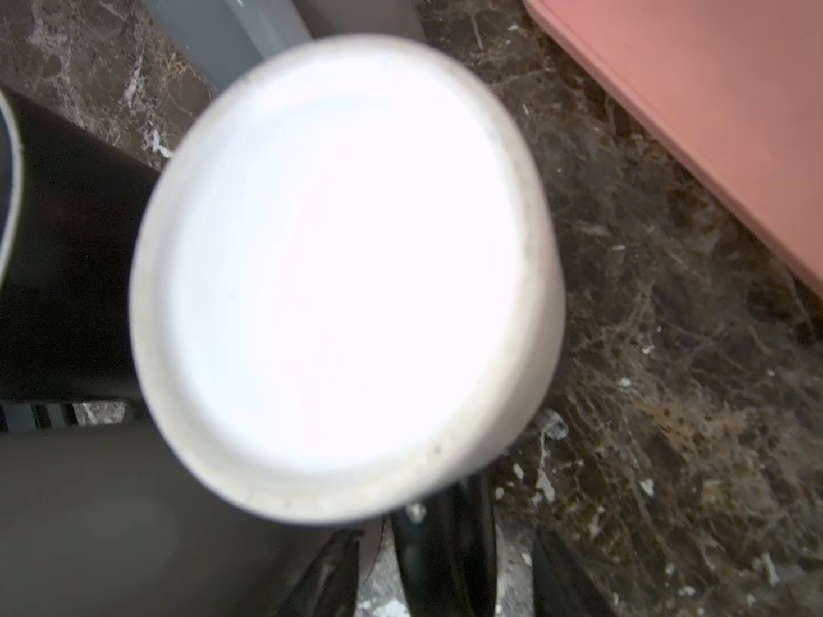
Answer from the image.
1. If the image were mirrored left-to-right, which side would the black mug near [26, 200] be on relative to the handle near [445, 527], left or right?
right
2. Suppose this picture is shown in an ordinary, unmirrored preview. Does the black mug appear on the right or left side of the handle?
left
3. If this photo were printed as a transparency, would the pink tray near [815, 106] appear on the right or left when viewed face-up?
right
